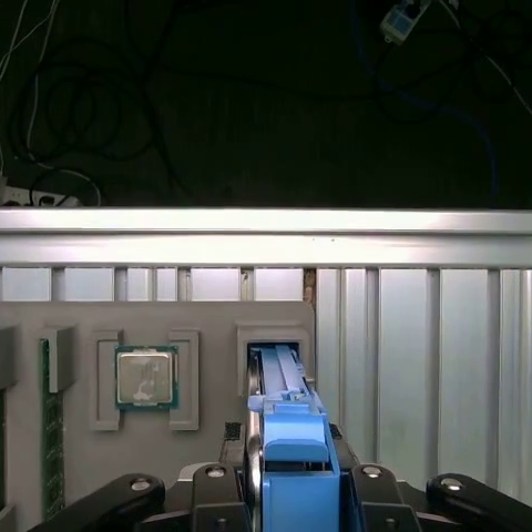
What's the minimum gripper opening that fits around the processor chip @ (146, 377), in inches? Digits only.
1.4
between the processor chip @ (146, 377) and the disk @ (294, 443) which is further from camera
processor chip
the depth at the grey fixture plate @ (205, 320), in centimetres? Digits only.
26.9
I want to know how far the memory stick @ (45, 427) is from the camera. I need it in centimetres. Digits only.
24.8
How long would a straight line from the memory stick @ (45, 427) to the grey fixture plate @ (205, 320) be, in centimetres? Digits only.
10.8
